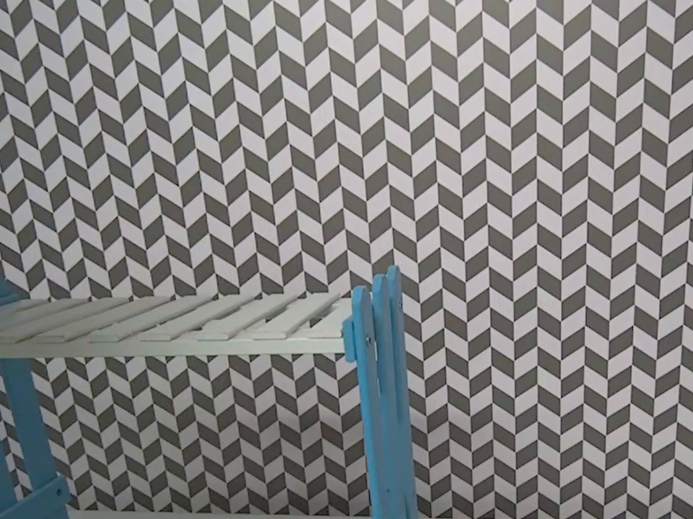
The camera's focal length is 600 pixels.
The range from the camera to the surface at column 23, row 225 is 73.3 cm.
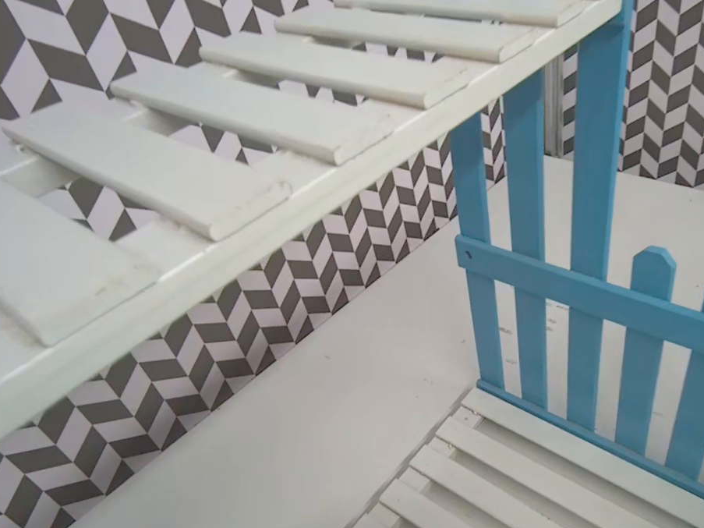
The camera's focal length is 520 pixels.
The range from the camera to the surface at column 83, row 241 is 11.0 cm.
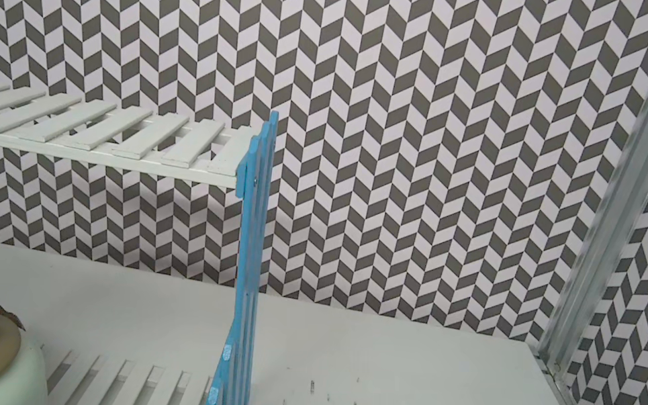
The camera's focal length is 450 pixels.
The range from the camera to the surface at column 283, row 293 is 67.1 cm.
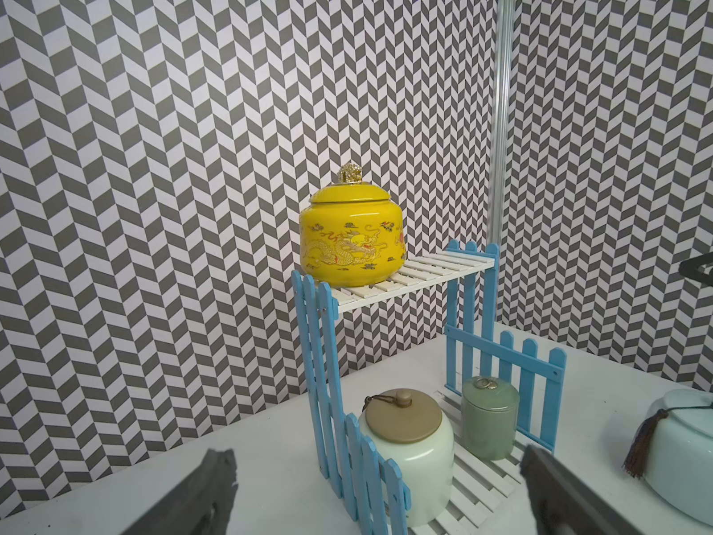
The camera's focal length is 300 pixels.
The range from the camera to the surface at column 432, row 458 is 33.8 cm.
